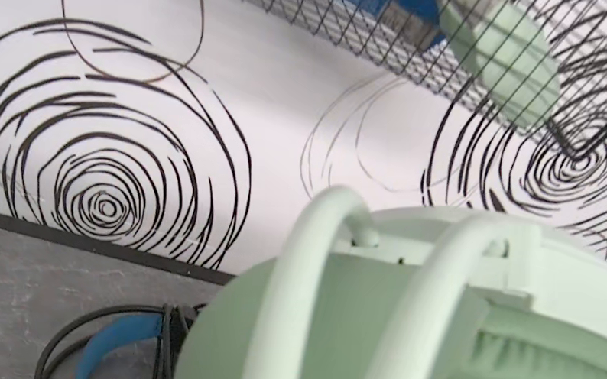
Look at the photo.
So is the spot at pixel column 504, row 333 further from the camera than 2.3 inches, would you say? (yes/no)
Yes.
Check which of the spot at pixel column 160, row 211 and the spot at pixel column 213, row 35 is farther from the camera. Tell me briefly.
The more distant is the spot at pixel column 160, row 211.
What's the distance between the spot at pixel column 372, row 159 and the spot at pixel column 213, row 35? Use inches. Tell me briefly.
My estimate is 8.0 inches.
distance from camera to the spot at pixel column 297, row 60? Use inches. Tell me briefly.
Somewhere near 19.7 inches.
How far away does the spot at pixel column 372, row 159 sit from the point where this was shot? Use inches. Tell me briefly.
Estimated at 22.5 inches.
Where along the depth axis is the spot at pixel column 396, row 151, counting from the camera? Use inches. Tell me briefly.
22.6 inches from the camera.
